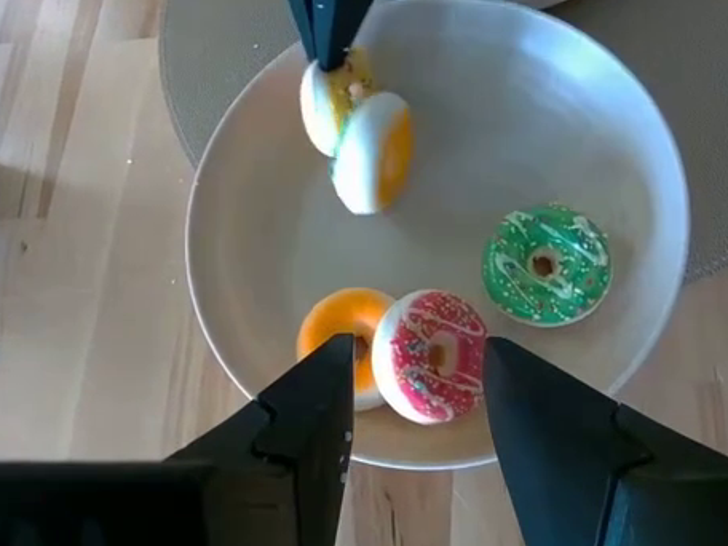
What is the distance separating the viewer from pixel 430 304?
18.4cm

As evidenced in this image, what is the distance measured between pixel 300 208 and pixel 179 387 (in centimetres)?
9.9

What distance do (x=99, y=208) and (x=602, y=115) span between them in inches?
9.83

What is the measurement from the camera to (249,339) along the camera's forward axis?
21.3cm

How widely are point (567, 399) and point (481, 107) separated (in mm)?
186

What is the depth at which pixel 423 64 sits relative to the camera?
242mm

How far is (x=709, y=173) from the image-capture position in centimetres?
21.1

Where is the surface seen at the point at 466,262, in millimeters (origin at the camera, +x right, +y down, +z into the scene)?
(43, -4, 214)

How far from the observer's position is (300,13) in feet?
0.637

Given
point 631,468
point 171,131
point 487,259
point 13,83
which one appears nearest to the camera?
point 631,468

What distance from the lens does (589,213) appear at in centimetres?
20.8

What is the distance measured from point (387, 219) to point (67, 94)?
8.44 inches

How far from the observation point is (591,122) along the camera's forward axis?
0.702 feet

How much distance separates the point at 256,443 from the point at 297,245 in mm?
178

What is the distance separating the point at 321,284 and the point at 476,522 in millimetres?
114

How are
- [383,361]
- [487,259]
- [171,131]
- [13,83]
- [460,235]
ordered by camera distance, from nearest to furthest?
[383,361] < [487,259] < [460,235] < [171,131] < [13,83]

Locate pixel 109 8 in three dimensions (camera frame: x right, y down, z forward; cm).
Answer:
(-15.6, -16.2, 31.9)

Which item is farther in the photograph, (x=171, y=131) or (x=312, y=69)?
(x=171, y=131)

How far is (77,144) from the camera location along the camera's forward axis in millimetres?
293

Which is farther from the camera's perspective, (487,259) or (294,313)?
(294,313)

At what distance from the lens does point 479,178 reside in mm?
226

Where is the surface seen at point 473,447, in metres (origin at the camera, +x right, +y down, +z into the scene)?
(0.037, 0.059, 0.173)

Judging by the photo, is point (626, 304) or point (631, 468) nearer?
point (631, 468)
